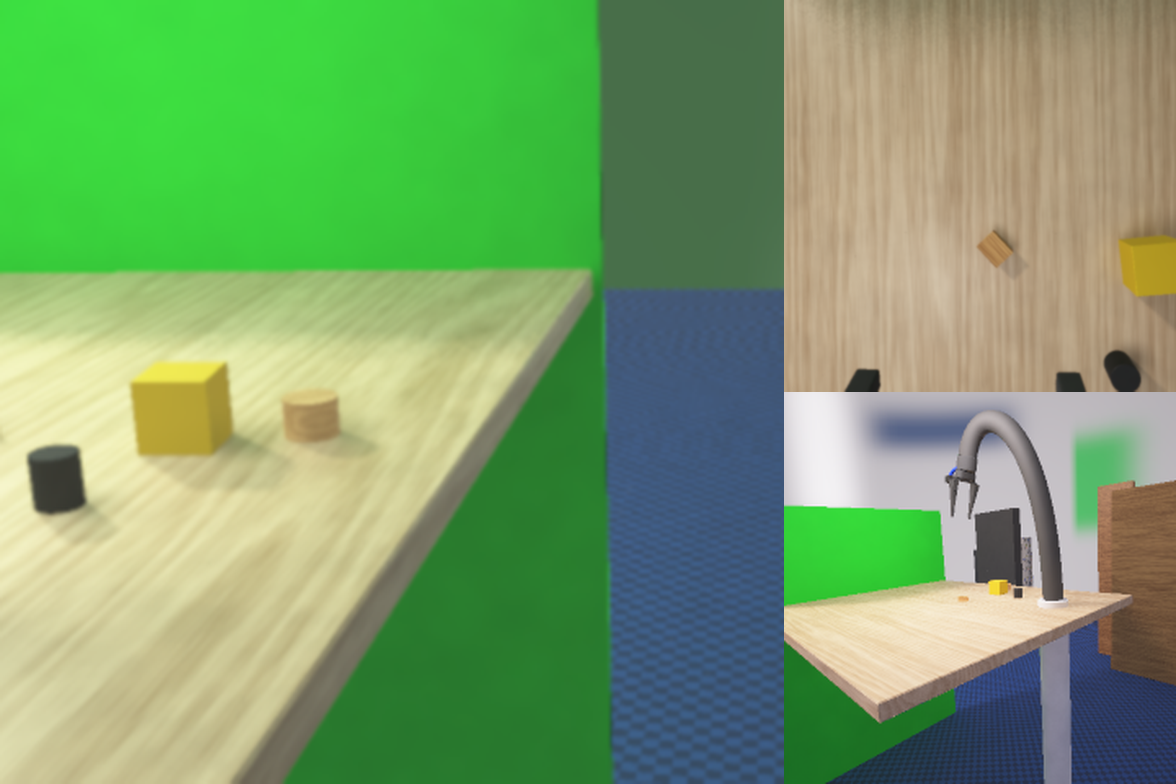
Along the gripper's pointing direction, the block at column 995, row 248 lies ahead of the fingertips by 27.1 cm.
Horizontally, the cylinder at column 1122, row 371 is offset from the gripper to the right.
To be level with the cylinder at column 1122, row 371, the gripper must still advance 21.9 cm.
